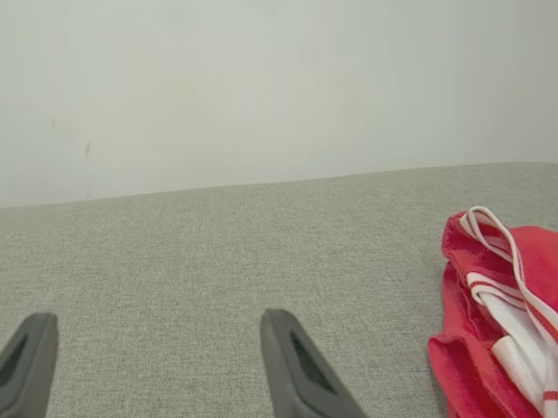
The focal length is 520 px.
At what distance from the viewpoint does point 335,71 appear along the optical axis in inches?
23.31

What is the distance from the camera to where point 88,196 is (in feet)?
1.992

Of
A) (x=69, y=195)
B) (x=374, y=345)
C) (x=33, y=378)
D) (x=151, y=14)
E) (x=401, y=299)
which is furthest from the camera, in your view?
(x=69, y=195)

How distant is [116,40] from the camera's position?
552 millimetres

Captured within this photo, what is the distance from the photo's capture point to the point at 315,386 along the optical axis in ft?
0.289

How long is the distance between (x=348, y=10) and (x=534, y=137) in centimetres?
25.0

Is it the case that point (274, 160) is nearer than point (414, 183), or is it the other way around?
point (414, 183)

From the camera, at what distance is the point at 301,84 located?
1.944 ft

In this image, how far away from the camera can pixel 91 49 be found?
1.808ft

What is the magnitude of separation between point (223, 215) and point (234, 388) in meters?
0.182

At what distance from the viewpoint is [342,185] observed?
17.54 inches

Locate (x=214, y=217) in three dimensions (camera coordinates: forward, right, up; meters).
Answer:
(0.385, -0.048, -0.005)

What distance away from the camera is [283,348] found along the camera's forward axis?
97mm

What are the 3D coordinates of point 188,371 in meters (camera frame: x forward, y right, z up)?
(0.232, -0.042, -0.076)

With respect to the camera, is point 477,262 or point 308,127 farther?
point 308,127

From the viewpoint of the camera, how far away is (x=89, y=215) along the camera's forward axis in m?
0.408

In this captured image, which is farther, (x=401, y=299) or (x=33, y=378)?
(x=401, y=299)

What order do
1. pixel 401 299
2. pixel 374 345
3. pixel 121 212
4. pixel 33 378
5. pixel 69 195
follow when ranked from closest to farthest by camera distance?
pixel 33 378
pixel 374 345
pixel 401 299
pixel 121 212
pixel 69 195

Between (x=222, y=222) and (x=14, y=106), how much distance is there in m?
0.339

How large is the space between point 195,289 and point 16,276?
0.403ft

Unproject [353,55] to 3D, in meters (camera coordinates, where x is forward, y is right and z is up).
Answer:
(0.589, 0.071, 0.153)

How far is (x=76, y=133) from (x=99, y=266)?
1.021 ft

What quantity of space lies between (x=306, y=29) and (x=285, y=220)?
0.890ft
